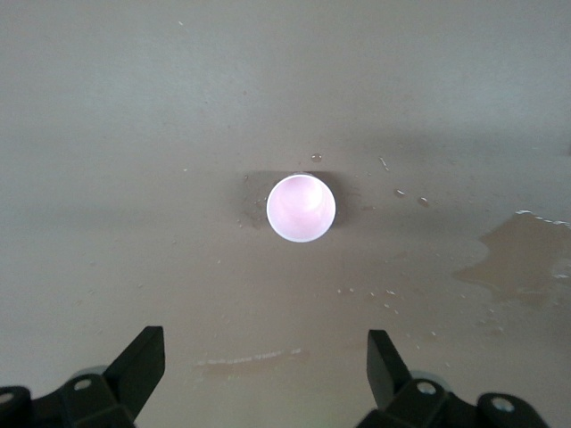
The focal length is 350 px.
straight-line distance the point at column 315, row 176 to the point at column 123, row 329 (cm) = 39
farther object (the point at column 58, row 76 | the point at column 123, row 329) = point at column 123, row 329
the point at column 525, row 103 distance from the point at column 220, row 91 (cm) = 38
